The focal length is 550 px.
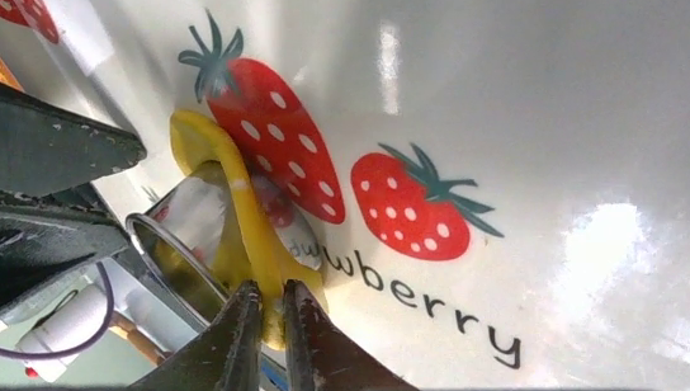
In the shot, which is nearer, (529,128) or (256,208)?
(529,128)

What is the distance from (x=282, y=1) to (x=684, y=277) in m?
0.086

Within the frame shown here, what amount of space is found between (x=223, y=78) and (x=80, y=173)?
0.378 ft

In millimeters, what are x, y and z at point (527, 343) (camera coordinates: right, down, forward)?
(44, 36, 137)

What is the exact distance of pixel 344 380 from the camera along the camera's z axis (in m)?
0.078

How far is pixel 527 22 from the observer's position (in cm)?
8.1

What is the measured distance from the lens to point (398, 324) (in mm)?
178

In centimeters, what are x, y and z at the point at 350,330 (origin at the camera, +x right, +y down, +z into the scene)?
(0.2, 5.2, 21.1)

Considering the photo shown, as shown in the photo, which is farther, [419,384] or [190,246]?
[419,384]

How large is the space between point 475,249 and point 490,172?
0.082ft

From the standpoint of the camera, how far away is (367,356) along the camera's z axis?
0.296ft

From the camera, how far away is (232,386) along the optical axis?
2.90 inches

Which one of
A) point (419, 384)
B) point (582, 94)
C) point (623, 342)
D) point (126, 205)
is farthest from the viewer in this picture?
point (126, 205)

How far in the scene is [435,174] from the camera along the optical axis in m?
0.116

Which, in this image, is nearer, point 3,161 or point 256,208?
point 256,208

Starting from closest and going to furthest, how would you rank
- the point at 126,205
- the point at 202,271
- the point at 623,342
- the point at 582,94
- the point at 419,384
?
the point at 582,94, the point at 623,342, the point at 202,271, the point at 419,384, the point at 126,205

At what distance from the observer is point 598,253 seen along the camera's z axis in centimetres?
10.2

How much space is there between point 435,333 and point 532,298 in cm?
4.7

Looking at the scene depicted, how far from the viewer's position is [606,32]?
0.075m

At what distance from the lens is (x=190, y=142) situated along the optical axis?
0.590ft

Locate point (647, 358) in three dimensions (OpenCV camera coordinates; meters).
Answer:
(0.058, 0.032, 0.112)

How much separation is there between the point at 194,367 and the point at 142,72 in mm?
127
